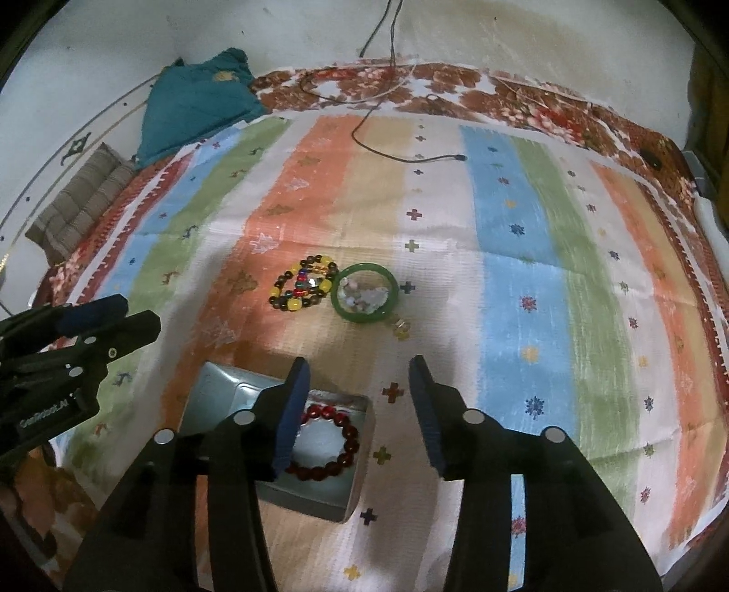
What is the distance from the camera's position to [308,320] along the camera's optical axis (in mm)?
282

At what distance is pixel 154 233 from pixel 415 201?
44.1cm

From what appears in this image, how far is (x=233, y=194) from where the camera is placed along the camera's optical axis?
40.7cm

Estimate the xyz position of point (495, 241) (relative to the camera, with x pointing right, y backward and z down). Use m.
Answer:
(0.162, -0.314, -0.071)

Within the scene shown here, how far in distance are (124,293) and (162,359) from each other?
0.580 ft

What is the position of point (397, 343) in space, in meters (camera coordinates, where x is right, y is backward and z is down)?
(0.033, -0.262, 0.042)

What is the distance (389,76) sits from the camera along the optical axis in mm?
635

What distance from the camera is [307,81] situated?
2.194 ft

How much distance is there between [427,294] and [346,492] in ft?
0.675

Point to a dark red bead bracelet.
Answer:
(337, 441)

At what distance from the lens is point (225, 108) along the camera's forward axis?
1.867 ft

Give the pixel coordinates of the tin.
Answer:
[359, 477]

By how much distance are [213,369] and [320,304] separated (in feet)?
0.427

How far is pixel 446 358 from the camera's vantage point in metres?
0.248

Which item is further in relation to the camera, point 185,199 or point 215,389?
point 185,199

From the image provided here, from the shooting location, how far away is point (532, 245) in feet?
1.013

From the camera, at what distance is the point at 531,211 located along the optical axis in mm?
344

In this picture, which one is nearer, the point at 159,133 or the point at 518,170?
the point at 518,170

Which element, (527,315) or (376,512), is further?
(527,315)
